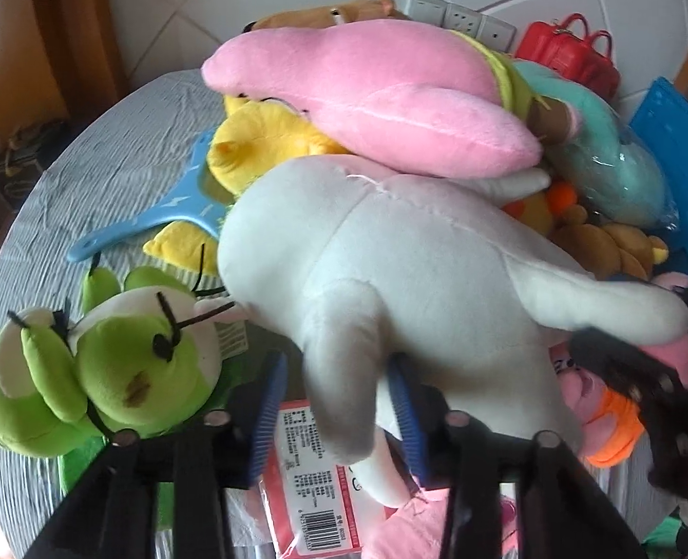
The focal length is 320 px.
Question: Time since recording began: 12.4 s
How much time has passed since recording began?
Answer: 12.4 seconds

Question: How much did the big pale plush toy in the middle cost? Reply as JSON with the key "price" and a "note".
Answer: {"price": null, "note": "The price of the toy can't be told from the photo."}

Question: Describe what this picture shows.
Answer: A gripper is held over a pile of colourful plush toys and a few other items on a table covered with a grey cloth.

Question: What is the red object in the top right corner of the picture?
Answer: It is a small red bag with handles.

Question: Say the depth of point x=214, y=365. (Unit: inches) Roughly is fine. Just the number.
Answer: 7

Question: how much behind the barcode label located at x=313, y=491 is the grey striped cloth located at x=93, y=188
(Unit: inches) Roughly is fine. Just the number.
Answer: 6

